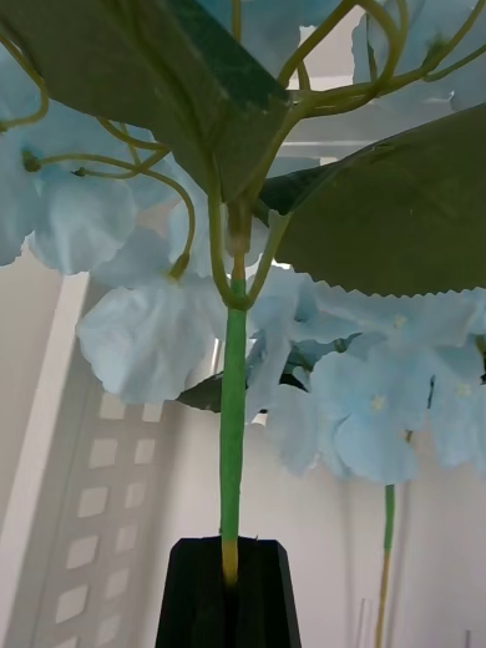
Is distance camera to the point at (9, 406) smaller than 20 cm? No.
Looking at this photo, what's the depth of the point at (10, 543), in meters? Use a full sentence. Looking through the camera, the point at (10, 543) is about 0.221 m away.
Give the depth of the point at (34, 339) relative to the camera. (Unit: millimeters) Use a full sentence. Measured from the camera, the point at (34, 339) is 375 mm away.
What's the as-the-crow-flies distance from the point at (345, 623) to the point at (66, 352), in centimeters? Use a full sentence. Going straight from the point at (345, 623) to the point at (66, 352) covers 20.7 cm.
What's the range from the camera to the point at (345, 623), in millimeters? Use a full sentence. The point at (345, 623) has a depth from the camera of 267 mm.
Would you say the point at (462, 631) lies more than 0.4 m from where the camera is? No.
